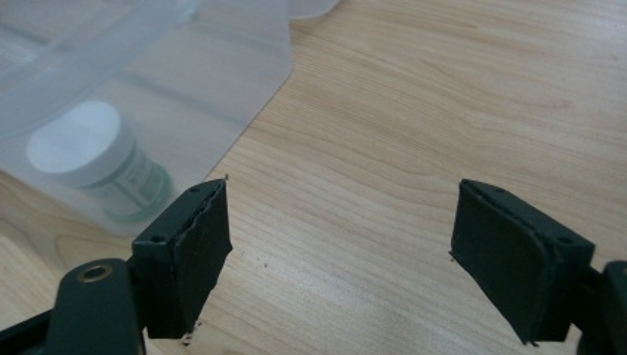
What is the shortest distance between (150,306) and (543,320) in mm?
83

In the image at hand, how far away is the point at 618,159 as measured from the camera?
18.9 centimetres

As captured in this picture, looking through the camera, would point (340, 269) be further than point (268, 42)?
No

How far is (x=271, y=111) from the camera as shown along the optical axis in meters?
0.219

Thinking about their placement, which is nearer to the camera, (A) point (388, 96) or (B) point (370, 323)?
(B) point (370, 323)

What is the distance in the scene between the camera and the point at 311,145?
0.201 meters

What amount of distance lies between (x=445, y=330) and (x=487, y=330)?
0.060 ft

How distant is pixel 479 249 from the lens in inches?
3.36

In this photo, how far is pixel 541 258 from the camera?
0.065 meters

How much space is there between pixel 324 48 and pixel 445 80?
9.5 centimetres

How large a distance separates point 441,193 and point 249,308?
0.118 m

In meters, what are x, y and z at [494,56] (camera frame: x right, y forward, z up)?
(0.137, 0.241, 0.091)

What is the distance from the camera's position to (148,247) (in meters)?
0.064

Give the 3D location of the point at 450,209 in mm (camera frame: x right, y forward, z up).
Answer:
(75, 175, -18)

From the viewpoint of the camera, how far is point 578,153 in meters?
0.191

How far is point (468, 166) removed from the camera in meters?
0.189
